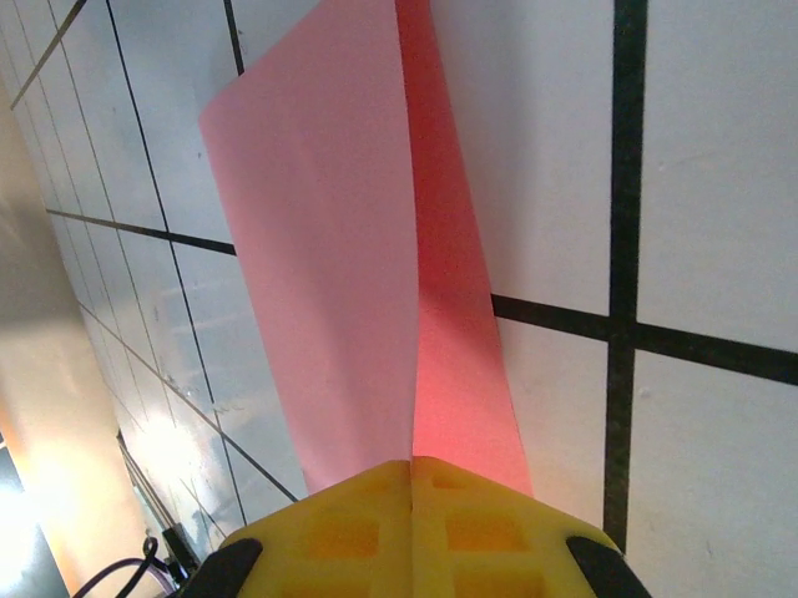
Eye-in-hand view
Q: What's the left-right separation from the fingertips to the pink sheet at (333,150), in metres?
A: Left 0.016 m
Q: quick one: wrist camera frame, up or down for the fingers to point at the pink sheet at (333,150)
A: Up
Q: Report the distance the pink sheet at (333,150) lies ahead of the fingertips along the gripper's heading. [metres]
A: Around 0.040 m
